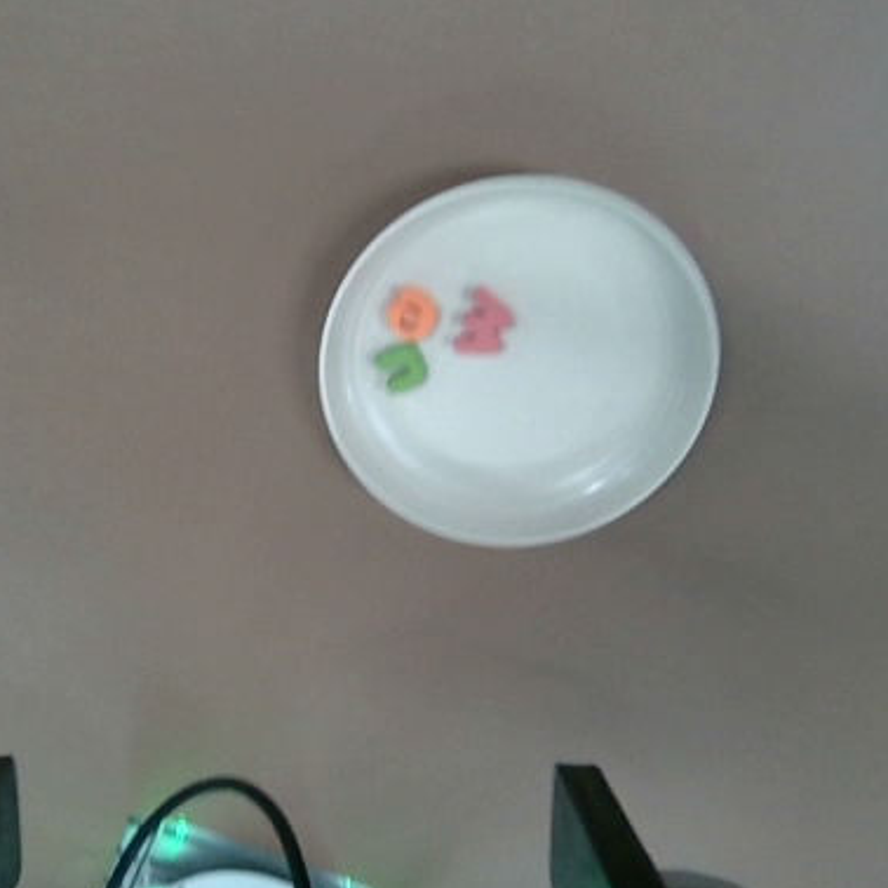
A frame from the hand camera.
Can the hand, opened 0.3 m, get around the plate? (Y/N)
Y.

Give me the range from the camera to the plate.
About 0.478 m.

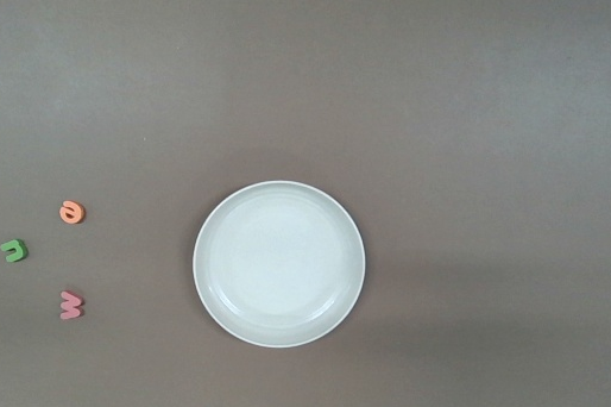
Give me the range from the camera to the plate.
About 0.549 m.

